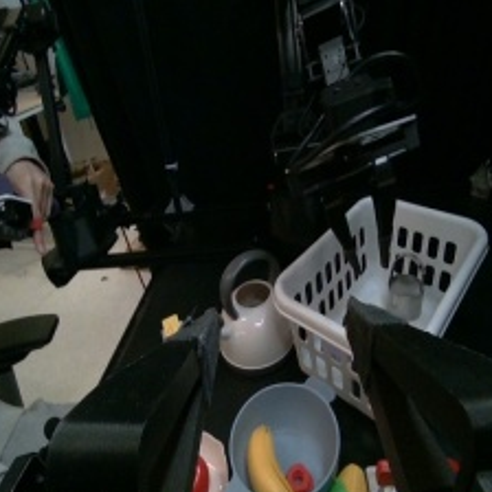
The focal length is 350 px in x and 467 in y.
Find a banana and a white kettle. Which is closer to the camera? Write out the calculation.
Banana: pixel (269, 482), depth ~ 36.7 cm
White kettle: pixel (255, 337), depth ~ 50.3 cm
Depths: 36.7 < 50.3
Closer: banana
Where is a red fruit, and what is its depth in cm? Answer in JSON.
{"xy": [200, 490], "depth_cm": 36.9}
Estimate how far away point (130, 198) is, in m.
0.856
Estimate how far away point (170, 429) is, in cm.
9.0
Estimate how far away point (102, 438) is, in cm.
7.1
